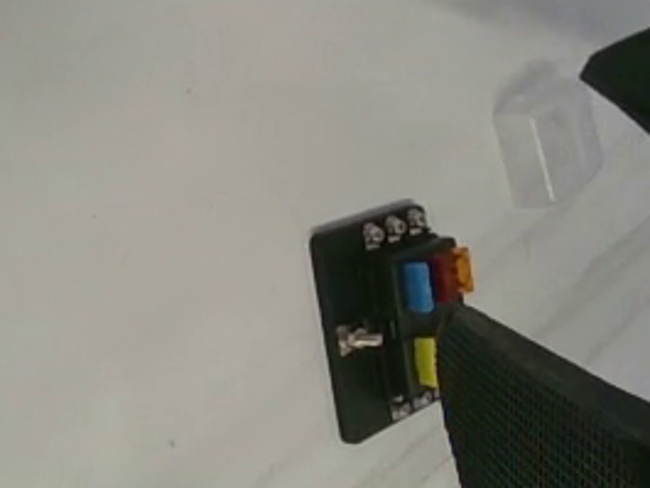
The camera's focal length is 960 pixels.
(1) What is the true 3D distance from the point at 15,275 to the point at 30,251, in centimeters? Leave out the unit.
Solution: 0.9
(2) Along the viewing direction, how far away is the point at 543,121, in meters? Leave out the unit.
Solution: 0.512
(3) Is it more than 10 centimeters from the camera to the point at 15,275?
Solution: Yes
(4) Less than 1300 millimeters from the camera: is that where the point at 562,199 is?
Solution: Yes
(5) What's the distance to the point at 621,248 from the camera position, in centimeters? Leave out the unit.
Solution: 57.4
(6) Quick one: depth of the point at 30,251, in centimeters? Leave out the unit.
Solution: 28.4
